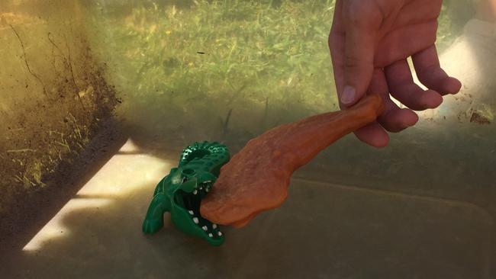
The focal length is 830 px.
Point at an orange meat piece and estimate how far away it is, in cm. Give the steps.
Pixel: (278, 163)
Edges: (203, 216), (375, 94)
Apparent size = √((375 - 203)² + (216 - 94)²) = 211 px
Physical size ≈ 13.4 cm
Depth = focal length · physical size / apparent size = 830 · 13.4 / 211 = 52.7 cm
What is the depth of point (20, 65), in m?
0.634
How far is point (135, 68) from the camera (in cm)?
73.7
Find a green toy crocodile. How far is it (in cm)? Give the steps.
Pixel: (188, 192)
Edges: (175, 225), (210, 142)
Apparent size = √((210 - 175)² + (225 - 142)²) = 90 px
Physical size ≈ 6.3 cm
Depth = focal length · physical size / apparent size = 830 · 6.3 / 90 = 58.1 cm
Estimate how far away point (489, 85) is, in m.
0.681
